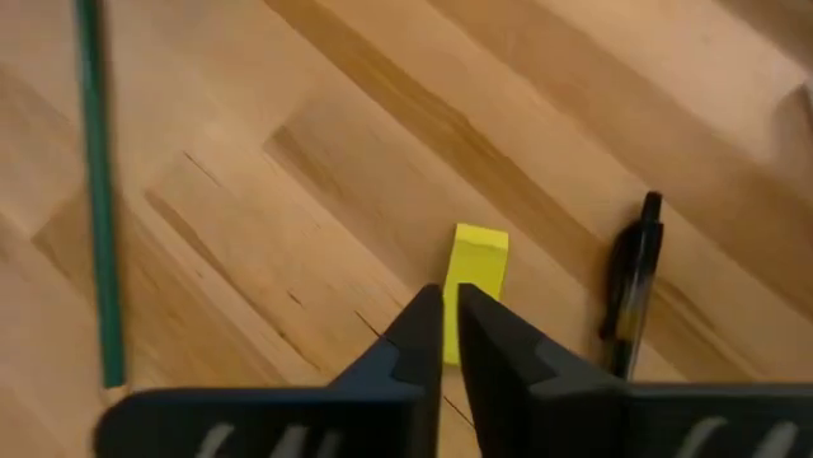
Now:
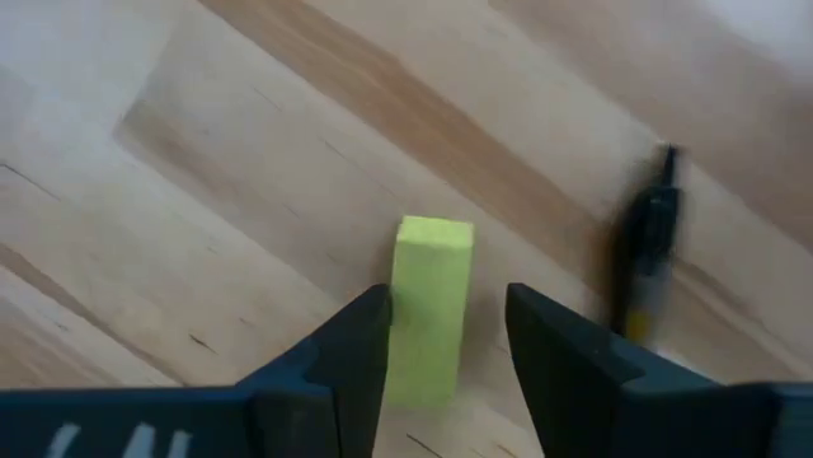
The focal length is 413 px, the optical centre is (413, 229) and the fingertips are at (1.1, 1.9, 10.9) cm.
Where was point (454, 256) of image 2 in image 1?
[494, 250]
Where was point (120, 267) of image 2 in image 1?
[250, 236]
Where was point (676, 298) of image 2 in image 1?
[658, 310]
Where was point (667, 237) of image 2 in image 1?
[650, 258]
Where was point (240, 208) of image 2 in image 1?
[342, 205]
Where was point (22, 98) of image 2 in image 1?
[206, 112]
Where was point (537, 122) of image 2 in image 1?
[559, 168]
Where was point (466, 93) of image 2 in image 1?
[512, 144]
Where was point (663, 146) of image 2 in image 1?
[650, 193]
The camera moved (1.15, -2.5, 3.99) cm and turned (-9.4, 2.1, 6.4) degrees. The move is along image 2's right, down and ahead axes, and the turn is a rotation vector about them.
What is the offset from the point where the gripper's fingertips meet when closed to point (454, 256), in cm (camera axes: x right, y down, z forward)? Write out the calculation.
Same point in image 1: (494, 250)
Lens distortion: small
Corrected for the turn = (494, 250) rotated by (9.4, -2.1, -6.4) degrees = (477, 174)
Parallax in y = 174 - 256 = -82 px
Pixels from centre = 174 - 229 = -55 px
Depth = (focal length * move down - pixels from centre * move ahead) / parallax = (413 * (-2.5) - (-55) * 3.99) / (-82) = (-1032.5 - (-219.45)) / (-82) = -813.05 / (-82) = 9.9 cm
Right of the camera = (x - centre x) * depth / focal length = (454 - 413) * 9.9 / 413 = 1.0 cm
Down from the camera = (y - centre y) * depth / focal length = (256 - 229) * 9.9 / 413 = 0.6 cm
From the fingertips = (right, down, depth) - fingertips = (1.0, 0.6, 9.9) - (1.1, 1.9, 10.9) = (-0.1, -1.3, -1.0) cm
Between the fingers? maybe
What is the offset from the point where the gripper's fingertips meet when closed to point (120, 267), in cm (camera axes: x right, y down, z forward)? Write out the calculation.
Same point in image 1: (250, 236)
Lens distortion: small
Corrected for the turn = (250, 236) rotated by (9.4, -2.1, -6.4) degrees = (229, 187)
Parallax in x = 229 - 120 = 109 px
Pixels from centre = 229 - 413 = -184 px
Depth = (focal length * move right - pixels from centre * move ahead) / parallax = (413 * 1.15 - (-184) * 3.99) / 109 = (474.95 - (-734.16)) / 109 = 1209.11 / 109 = 11.1 cm
Right of the camera = (x - centre x) * depth / focal length = (120 - 413) * 11.1 / 413 = -7.9 cm
Down from the camera = (y - centre y) * depth / focal length = (267 - 229) * 11.1 / 413 = 1.0 cm
From the fingertips = (right, down, depth) - fingertips = (-7.9, 1.0, 11.1) - (1.1, 1.9, 10.9) = (-9.0, -0.9, 0.2) cm
Between the fingers? no
